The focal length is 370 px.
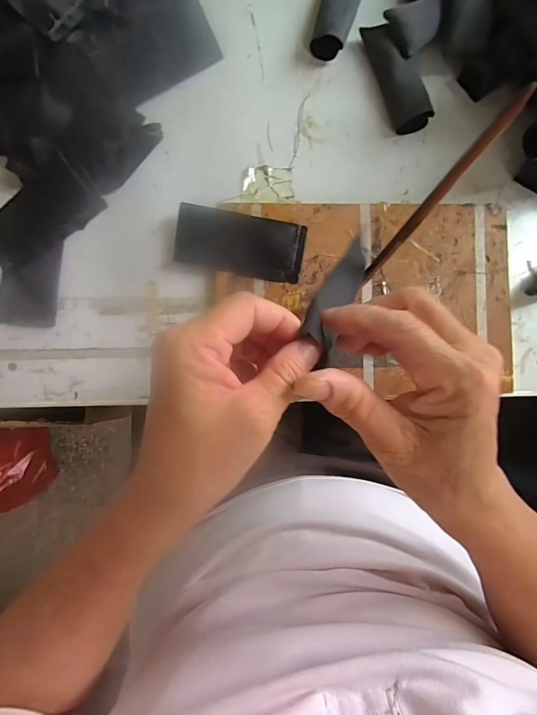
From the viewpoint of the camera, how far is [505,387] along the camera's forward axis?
0.344m

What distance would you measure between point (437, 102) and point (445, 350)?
0.336m

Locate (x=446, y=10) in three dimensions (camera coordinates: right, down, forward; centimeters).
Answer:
(16.5, -32.1, 34.0)

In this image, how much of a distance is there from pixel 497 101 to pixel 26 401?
53.1 cm

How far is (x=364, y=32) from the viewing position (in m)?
0.352

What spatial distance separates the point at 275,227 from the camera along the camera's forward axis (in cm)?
33.4

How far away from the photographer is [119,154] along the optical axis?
332 millimetres

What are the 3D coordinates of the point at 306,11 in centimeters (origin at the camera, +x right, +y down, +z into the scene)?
(3.8, -34.4, 36.6)

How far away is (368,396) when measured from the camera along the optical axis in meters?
0.161

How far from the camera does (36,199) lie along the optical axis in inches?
13.21

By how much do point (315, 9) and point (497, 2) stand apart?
0.164m

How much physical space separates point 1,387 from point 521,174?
20.85 inches

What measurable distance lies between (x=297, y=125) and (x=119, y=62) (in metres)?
0.169

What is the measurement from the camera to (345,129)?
1.175 ft

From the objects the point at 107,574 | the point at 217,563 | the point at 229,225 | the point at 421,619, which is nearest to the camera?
the point at 107,574

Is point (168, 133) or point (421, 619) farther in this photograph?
point (168, 133)

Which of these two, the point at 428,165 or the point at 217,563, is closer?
the point at 217,563

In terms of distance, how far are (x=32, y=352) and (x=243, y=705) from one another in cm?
31.3

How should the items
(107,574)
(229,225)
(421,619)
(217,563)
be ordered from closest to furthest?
(107,574) → (421,619) → (217,563) → (229,225)

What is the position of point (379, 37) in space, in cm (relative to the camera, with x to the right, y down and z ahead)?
(10.4, -30.1, 34.6)

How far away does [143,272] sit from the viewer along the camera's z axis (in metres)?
0.342

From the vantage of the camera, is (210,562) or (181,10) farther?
(181,10)

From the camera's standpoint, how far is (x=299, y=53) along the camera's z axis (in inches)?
14.28
